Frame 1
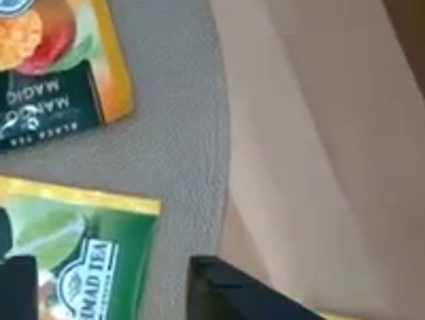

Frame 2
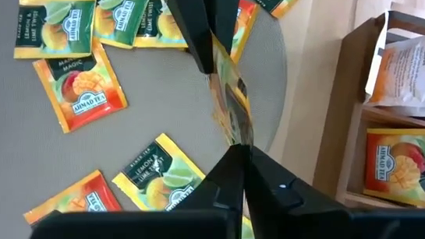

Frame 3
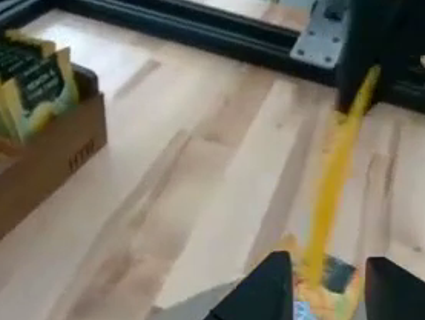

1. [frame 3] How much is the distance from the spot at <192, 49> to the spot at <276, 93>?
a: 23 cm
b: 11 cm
b
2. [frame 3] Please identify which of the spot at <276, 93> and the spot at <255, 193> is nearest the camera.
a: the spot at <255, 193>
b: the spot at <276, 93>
a
